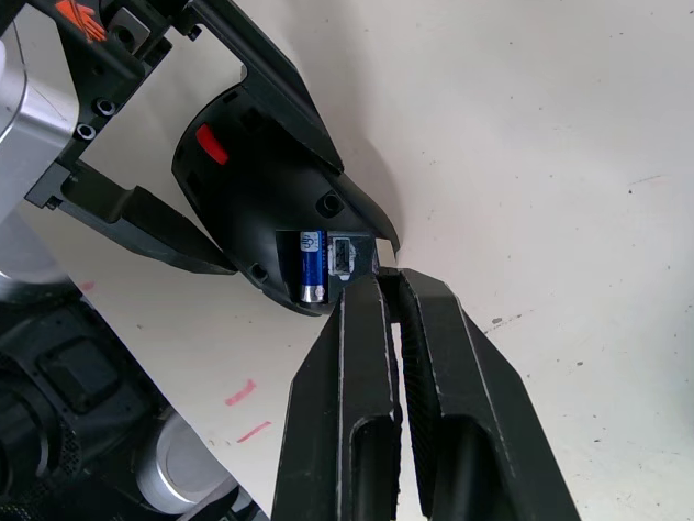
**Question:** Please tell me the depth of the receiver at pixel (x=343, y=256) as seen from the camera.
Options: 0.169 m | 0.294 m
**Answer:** 0.169 m

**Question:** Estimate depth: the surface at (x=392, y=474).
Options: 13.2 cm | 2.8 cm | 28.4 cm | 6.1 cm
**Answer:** 6.1 cm

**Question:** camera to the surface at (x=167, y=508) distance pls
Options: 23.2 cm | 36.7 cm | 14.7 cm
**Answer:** 36.7 cm

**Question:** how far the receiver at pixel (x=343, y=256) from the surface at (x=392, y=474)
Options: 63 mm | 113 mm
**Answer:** 113 mm

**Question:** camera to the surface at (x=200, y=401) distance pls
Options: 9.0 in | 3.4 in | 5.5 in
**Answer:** 9.0 in

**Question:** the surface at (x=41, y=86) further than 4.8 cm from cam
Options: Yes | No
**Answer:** Yes

